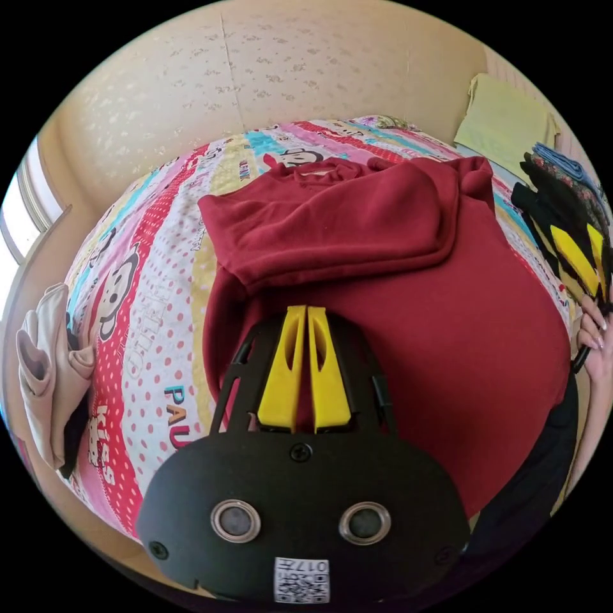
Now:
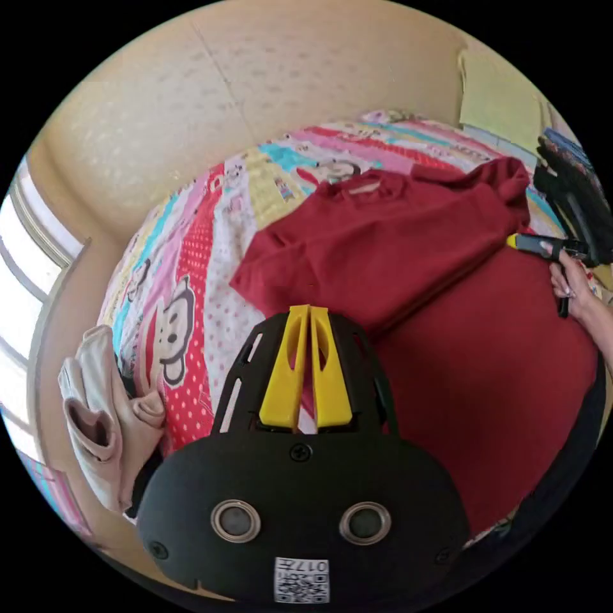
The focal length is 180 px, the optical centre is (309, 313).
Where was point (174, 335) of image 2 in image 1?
[115, 295]
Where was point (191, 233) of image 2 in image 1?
[155, 205]
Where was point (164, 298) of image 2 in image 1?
[117, 263]
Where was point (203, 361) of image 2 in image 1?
[128, 316]
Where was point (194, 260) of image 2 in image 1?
[148, 228]
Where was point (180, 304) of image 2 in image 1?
[126, 267]
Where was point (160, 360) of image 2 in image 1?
[101, 318]
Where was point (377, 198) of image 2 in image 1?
[326, 181]
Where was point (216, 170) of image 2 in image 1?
[199, 150]
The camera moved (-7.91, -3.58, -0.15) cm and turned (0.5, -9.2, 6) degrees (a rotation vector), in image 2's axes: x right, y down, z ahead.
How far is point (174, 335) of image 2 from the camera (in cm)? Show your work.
In image 1: (115, 295)
Lens distortion: too large to triangulate
Depth by eye ≈ 26.7 cm
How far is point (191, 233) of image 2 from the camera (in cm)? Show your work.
In image 1: (155, 205)
Lens distortion: too large to triangulate
Depth by eye ≈ 41.7 cm
